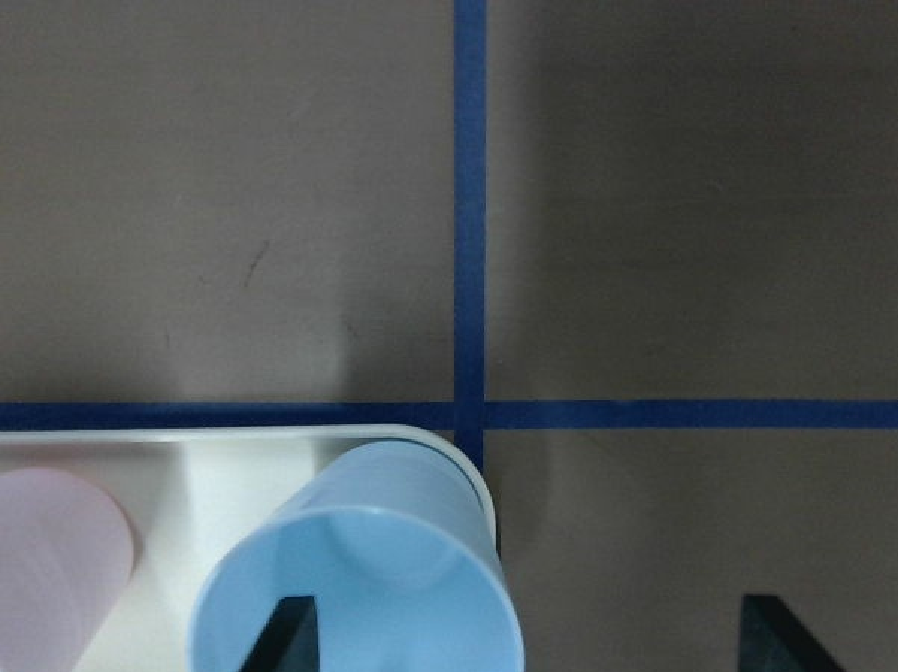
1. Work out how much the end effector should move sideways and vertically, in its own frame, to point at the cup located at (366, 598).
Left: 5.2 centimetres and down: 3.1 centimetres.
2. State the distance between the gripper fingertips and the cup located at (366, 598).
9.4 centimetres.
